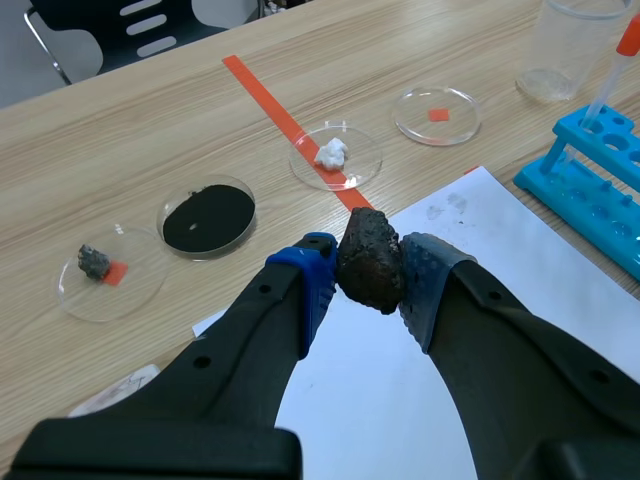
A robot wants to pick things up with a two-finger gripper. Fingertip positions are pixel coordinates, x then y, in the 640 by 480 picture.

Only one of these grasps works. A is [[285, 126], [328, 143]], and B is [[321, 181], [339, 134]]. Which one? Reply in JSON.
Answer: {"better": "B", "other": "misses"}

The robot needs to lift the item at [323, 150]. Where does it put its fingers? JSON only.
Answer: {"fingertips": [[307, 170], [355, 144]]}

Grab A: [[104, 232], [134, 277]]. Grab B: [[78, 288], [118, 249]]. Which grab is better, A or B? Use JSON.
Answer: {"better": "B", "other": "slips"}

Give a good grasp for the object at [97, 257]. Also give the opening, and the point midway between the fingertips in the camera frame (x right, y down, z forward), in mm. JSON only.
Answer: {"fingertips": [[75, 284], [119, 251]], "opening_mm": 42, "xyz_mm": [-187, 17, 323]}

